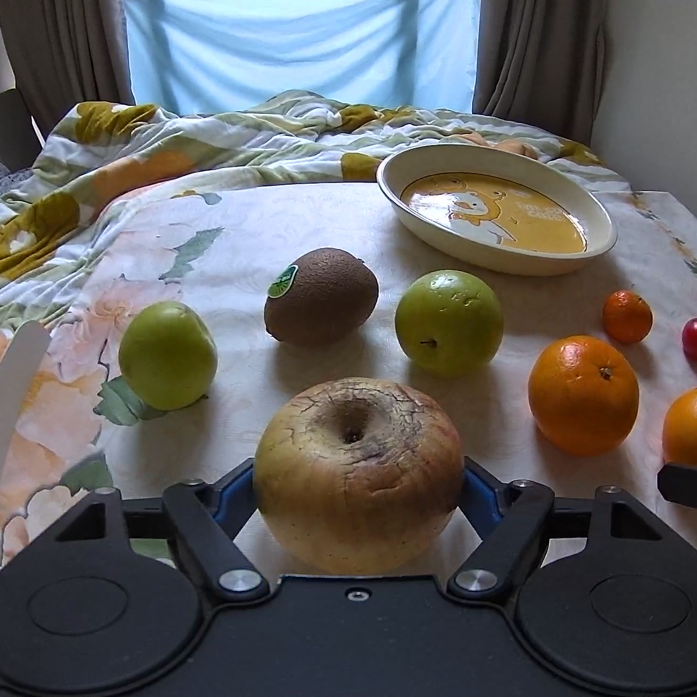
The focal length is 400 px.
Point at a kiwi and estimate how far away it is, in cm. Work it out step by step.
Pixel: (322, 303)
Endpoints: (276, 339), (363, 262)
Size in pixels = sqrt((363 - 276)**2 + (339 - 262)**2) = 116 px
Physical size ~ 6.1 cm
Depth = focal length * physical size / size in pixels = 400 * 6.1 / 116 = 21.0 cm
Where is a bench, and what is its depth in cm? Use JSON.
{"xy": [305, 225], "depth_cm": 29.3}
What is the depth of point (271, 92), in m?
1.180
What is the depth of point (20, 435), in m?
0.168
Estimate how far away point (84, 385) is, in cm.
19.7
